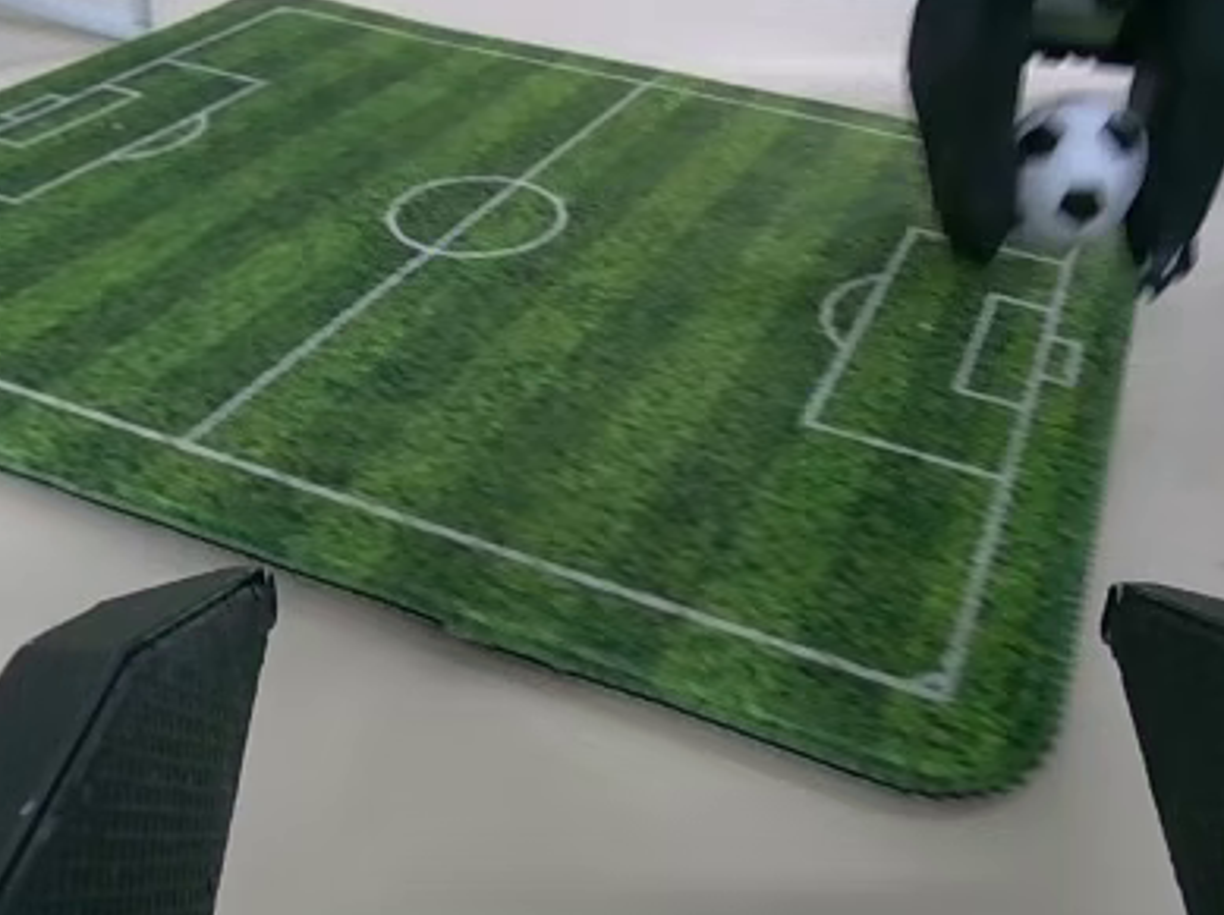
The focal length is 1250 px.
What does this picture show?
A green mat printed like a soccer field lies on a pale surface, with a black gripper around a small soccer ball at the top right and another gripper's dark fingers at the lower edges.

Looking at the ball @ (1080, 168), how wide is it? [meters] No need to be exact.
0.02

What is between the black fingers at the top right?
It is a small black and white soccer ball.

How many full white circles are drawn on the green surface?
Just one

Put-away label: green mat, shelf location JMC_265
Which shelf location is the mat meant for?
JMC_265

